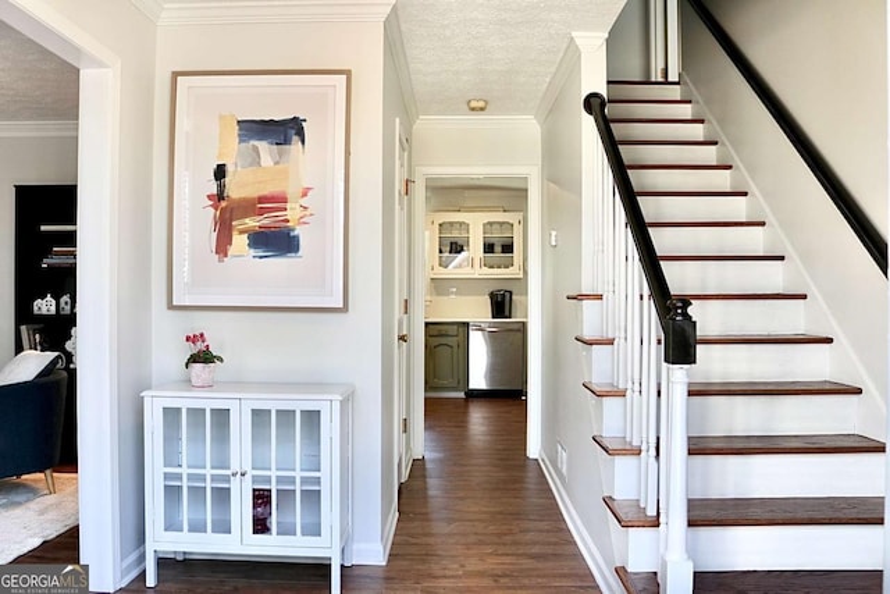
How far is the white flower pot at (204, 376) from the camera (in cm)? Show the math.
Edge pixels: (187, 369), (216, 369)
Physical span ≈ 11.8 cm
Span in the image = 216 − 187 = 29 px
Focal length ≈ 550 px
Depth = focal length × physical span ÷ span in the image = 550 × 11.8 ÷ 29 = 223.8 cm
